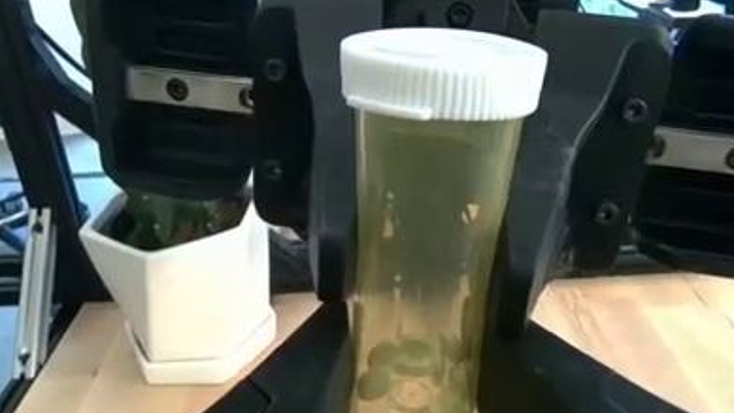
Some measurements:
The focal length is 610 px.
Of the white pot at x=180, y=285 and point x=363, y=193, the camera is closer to point x=363, y=193.
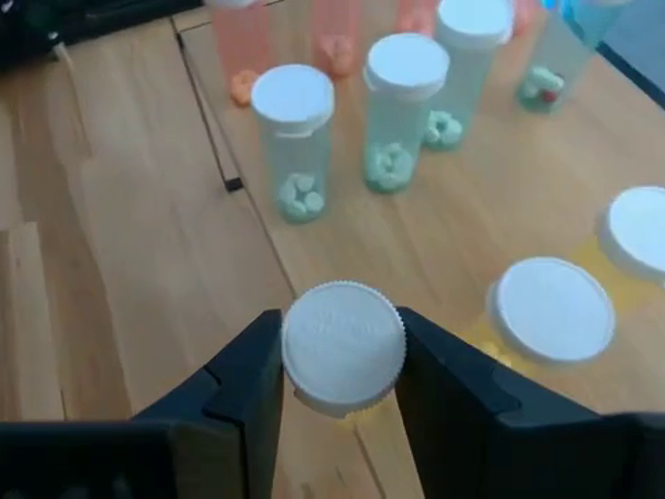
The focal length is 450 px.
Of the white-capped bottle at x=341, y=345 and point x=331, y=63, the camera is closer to the white-capped bottle at x=341, y=345.
